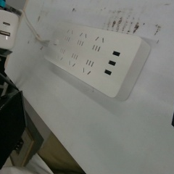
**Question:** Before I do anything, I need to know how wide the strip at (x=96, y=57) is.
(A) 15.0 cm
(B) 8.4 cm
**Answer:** B

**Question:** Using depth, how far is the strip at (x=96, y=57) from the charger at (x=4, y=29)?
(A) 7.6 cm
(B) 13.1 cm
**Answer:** B

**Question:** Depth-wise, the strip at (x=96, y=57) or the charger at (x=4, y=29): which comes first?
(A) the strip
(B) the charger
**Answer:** B

